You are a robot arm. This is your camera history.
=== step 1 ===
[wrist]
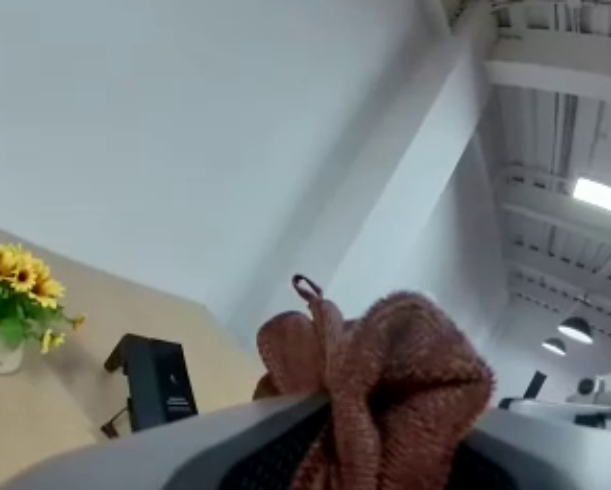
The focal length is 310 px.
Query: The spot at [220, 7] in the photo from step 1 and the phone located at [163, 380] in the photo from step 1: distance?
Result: 100.4cm
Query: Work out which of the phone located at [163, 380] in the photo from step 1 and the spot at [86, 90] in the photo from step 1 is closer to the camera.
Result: the phone located at [163, 380] in the photo from step 1
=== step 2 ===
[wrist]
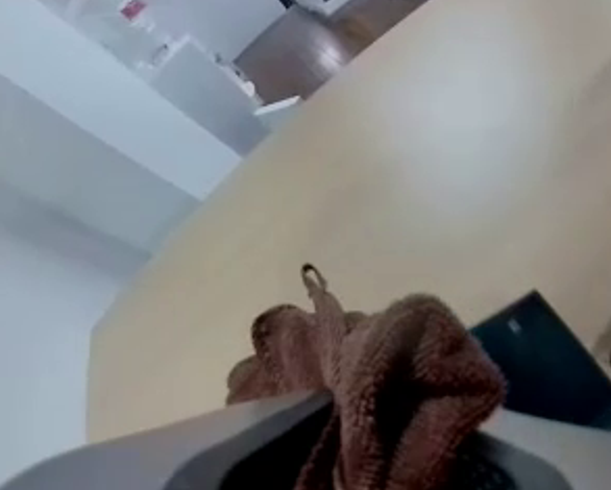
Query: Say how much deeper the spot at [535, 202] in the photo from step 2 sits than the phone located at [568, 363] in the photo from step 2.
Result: 5.6cm
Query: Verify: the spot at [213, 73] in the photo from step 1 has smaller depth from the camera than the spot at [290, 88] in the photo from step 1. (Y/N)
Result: Y
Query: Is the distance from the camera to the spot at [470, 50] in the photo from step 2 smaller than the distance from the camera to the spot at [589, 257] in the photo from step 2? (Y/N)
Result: N
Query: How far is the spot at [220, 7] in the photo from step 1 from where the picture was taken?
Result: 82.6cm
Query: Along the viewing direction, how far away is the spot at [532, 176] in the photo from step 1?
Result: 256.2cm
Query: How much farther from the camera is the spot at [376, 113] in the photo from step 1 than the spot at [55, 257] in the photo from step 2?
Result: 75.8cm
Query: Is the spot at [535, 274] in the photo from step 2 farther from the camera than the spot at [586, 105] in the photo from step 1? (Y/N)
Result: N
